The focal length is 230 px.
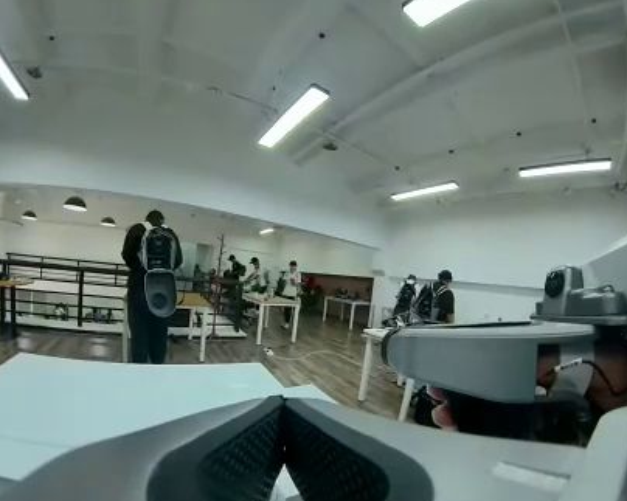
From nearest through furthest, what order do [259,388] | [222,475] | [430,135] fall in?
1. [222,475]
2. [259,388]
3. [430,135]

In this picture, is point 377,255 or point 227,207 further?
point 377,255

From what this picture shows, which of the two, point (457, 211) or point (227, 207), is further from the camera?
point (457, 211)

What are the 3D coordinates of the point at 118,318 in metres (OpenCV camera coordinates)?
(-3.004, 0.986, 2.800)

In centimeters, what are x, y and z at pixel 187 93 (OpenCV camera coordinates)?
(-169.4, -228.0, 277.3)

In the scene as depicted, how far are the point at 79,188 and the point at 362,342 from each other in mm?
5323

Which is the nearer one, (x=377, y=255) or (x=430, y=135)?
(x=430, y=135)

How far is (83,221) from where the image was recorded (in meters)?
2.971

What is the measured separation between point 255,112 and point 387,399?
410.3 centimetres

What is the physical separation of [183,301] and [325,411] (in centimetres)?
312.4

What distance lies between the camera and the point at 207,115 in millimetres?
3269

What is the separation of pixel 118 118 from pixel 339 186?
4151mm

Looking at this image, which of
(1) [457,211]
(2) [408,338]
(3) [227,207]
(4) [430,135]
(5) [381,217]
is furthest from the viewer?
(5) [381,217]

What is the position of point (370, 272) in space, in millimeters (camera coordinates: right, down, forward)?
(1386, 512, 5682)

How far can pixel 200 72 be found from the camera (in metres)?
2.441

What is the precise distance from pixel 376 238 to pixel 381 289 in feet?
3.971

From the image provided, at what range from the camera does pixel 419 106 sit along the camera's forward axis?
2697 mm

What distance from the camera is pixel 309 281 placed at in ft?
18.264

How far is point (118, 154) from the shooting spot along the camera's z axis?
2690mm

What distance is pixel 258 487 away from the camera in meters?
0.067

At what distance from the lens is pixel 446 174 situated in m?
3.970

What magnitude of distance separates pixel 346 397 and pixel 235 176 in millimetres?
3615

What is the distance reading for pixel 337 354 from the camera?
335.4cm
